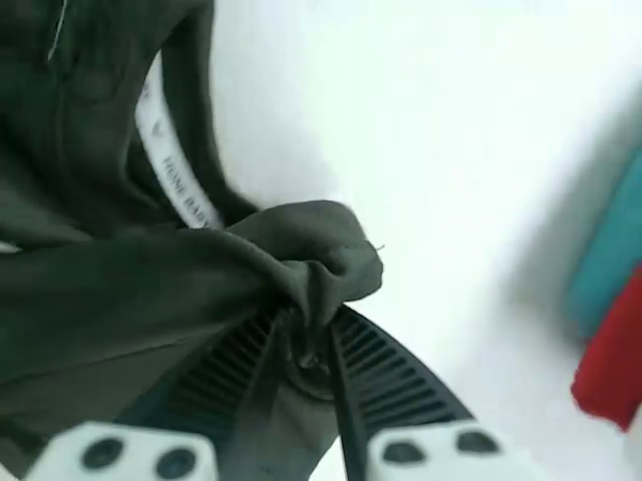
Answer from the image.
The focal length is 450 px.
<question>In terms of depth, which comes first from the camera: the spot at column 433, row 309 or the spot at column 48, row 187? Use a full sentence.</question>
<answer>In this photo, of the spot at column 433, row 309 and the spot at column 48, row 187, the one closer to the camera is the spot at column 48, row 187.</answer>
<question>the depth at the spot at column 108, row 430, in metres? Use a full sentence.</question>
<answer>The spot at column 108, row 430 lies at roughly 0.074 m from the camera.</answer>
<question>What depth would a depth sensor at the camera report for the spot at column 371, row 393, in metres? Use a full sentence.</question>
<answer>The estimated depth of the spot at column 371, row 393 from the camera is 0.091 m.</answer>
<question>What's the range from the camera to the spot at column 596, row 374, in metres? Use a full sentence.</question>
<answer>The camera depth at the spot at column 596, row 374 is 0.142 m.</answer>
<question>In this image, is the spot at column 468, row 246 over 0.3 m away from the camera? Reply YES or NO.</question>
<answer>NO</answer>
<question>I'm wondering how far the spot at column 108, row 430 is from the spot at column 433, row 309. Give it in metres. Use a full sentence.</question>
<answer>The actual distance between the spot at column 433, row 309 and the spot at column 108, row 430 is close to 0.121 m.</answer>
